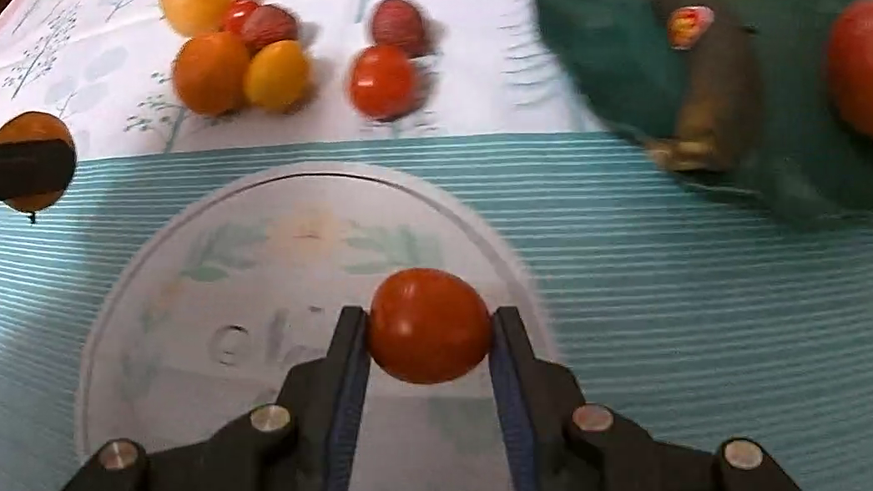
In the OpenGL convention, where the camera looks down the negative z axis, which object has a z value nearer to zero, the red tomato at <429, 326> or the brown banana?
the red tomato

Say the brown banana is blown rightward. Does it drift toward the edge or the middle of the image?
the edge

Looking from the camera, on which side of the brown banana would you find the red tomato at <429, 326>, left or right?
left

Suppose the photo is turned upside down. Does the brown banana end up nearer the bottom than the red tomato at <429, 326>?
yes

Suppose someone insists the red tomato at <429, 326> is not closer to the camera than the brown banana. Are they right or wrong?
wrong

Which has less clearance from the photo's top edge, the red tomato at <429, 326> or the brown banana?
the brown banana

